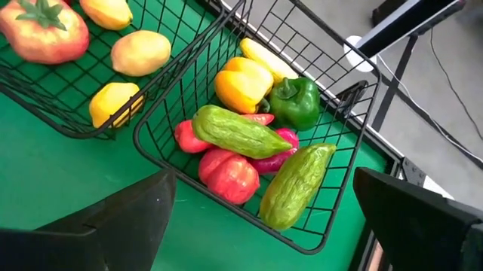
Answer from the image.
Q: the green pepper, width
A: 0.074 m
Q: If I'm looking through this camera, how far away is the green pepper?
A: 0.349 m
